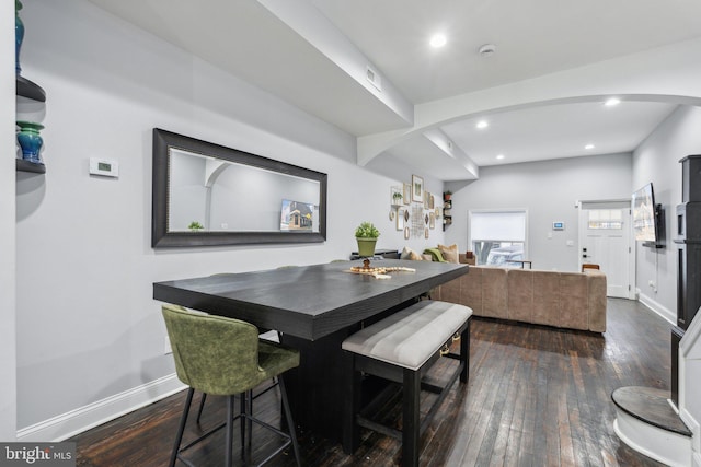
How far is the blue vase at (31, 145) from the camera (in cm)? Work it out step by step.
Opposite edges: (30, 122), (29, 161)
True size ≈ 20.0 cm
Size in the image = √((30 - 29)² + (161 - 122)²) = 39 px
Focal length ≈ 310 px
Depth = focal length · true size / size in the image = 310 · 20.0 / 39 = 159.0 cm
